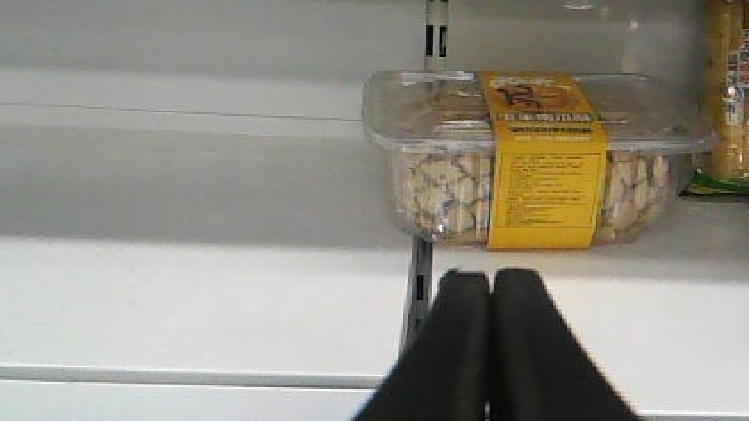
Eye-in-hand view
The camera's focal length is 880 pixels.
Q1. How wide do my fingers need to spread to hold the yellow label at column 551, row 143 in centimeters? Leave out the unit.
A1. 7.0

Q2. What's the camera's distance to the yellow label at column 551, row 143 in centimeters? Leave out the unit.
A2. 56.1

